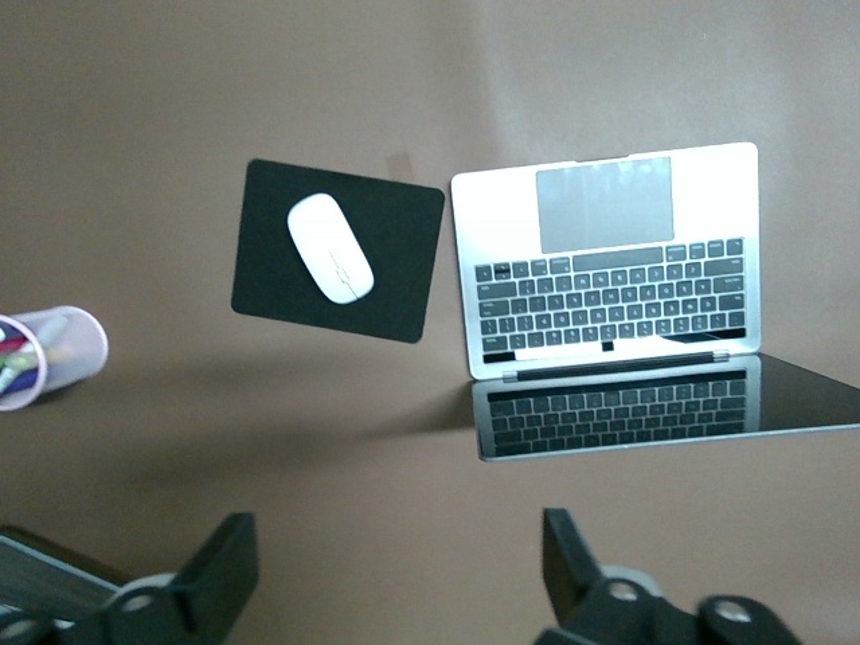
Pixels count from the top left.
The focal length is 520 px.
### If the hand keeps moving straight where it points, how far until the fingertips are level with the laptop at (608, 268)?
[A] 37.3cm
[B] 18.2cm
A

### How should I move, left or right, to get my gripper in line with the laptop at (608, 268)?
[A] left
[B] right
B

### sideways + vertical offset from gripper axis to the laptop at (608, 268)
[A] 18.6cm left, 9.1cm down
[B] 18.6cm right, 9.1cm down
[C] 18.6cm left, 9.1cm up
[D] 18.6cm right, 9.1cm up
D

